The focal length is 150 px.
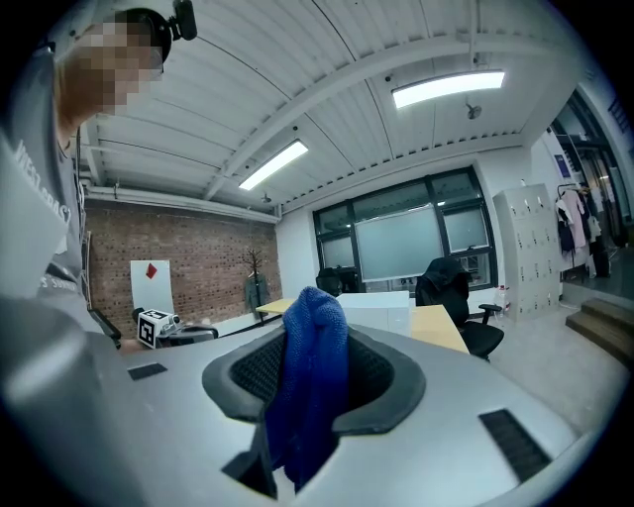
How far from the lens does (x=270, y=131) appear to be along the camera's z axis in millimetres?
1428

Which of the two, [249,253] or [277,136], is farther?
[249,253]

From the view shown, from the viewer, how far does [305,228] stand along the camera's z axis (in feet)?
12.546

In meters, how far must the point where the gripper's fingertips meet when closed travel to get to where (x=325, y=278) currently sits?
3.191

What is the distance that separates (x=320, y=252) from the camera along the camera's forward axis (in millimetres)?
3926

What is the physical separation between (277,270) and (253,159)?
2.963 metres

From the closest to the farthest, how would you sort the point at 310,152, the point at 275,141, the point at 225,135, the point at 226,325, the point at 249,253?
the point at 225,135, the point at 275,141, the point at 310,152, the point at 226,325, the point at 249,253

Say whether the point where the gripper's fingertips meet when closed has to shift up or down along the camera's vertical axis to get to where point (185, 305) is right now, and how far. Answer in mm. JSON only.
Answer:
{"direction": "down", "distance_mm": 907}

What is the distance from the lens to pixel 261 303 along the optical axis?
11.003 ft

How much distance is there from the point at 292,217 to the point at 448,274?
3.658 metres

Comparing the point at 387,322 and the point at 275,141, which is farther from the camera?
the point at 275,141

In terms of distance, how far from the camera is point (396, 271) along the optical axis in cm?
296.5

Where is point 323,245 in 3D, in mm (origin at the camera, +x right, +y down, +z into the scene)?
(277, -242, 3964)

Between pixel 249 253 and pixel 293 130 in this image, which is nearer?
pixel 293 130

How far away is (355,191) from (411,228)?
145.6cm

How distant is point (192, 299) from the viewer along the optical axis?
7.778ft

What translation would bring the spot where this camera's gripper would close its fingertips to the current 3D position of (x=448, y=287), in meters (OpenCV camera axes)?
(1.373, 0.285, 1.093)

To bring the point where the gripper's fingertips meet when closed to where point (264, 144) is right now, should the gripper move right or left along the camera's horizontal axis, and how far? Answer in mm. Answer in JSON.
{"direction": "left", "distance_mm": 685}

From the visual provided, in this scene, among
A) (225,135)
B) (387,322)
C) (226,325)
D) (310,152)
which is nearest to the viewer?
(387,322)

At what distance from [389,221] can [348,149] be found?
1.739 meters

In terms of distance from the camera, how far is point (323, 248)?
3958 mm

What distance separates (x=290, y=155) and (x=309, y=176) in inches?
50.20

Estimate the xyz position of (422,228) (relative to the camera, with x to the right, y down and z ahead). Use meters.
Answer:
(2.246, -0.534, 2.667)

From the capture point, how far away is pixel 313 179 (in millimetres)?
3031

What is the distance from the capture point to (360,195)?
11.163ft

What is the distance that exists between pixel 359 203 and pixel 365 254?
1.277 metres

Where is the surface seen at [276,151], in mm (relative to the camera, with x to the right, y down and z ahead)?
(-554, -1590, 2017)
